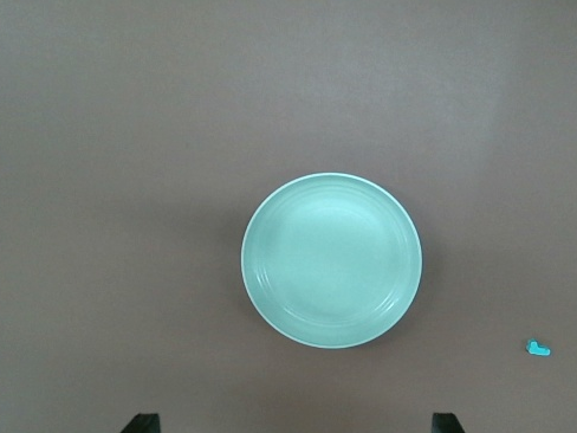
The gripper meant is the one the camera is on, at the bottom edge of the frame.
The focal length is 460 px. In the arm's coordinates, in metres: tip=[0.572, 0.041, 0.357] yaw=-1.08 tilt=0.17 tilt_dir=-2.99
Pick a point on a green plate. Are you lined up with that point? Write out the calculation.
Green plate: pixel (331, 256)
Going straight down, the gripper lands at: (334, 227)
Offset right in the picture ≈ -0.004 m
Offset up in the picture ≈ -0.034 m
Picture right, in the arm's axes = (cos(yaw), sin(yaw)) = (cos(-1.08), sin(-1.08)) = (0.471, -0.882)
Picture up, in the arm's axes = (-sin(yaw), cos(yaw)) = (0.882, 0.471)
Move = offset right × picture right + offset up × picture up = -0.004 × (0.471, -0.882) + (-0.034) × (0.882, 0.471) = (-0.032, -0.012) m
Target = tip + move = (0.572, 0.041) + (-0.032, -0.012) = (0.540, 0.029) m
Distance to move = √((-0.032)² + (-0.012)²) = 0.034 m
Lined up (within 0.02 m)? 0.034 ≥ 0.02, so no
